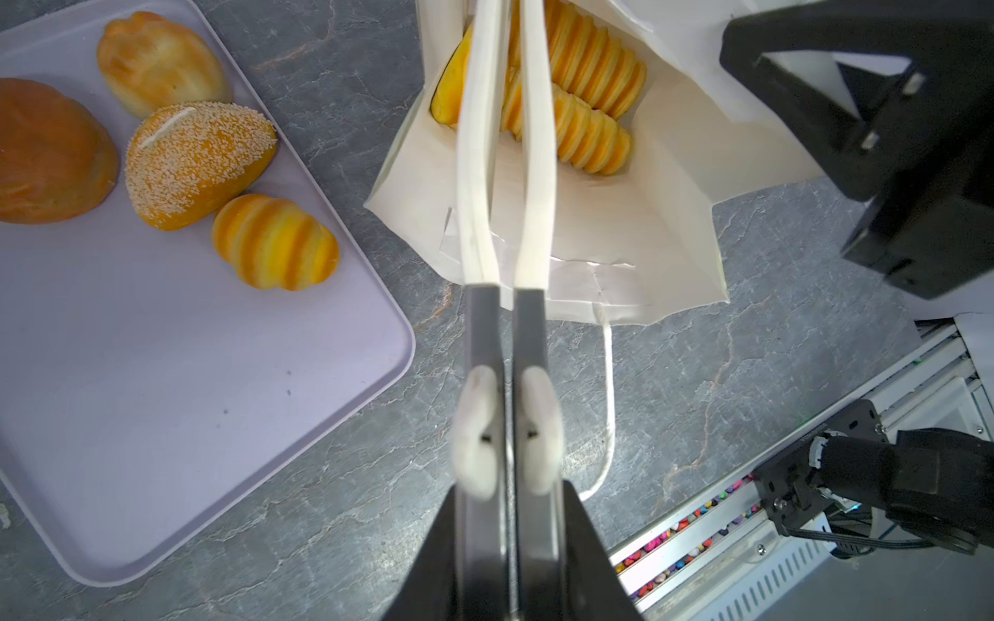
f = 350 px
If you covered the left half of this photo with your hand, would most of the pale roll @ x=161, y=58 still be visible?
No.

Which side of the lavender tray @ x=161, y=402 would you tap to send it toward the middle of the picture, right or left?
Left.

